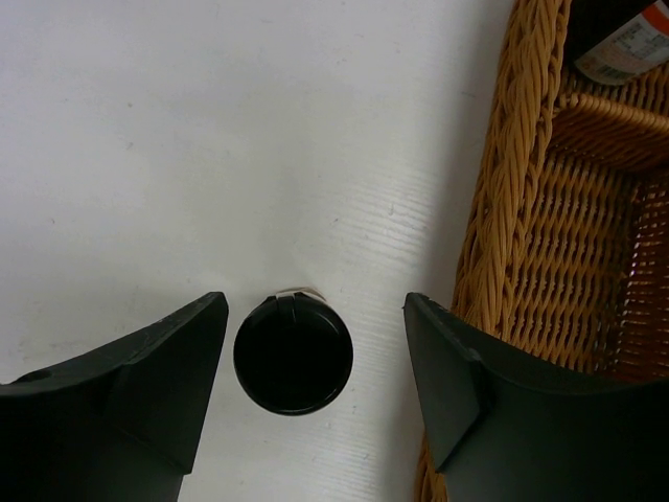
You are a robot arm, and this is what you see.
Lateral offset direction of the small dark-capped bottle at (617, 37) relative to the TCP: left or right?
right
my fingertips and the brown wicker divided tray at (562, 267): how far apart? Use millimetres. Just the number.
177
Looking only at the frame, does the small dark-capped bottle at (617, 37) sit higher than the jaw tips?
yes
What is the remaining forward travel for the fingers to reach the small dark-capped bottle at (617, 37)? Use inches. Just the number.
6
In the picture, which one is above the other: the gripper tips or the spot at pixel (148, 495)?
the gripper tips
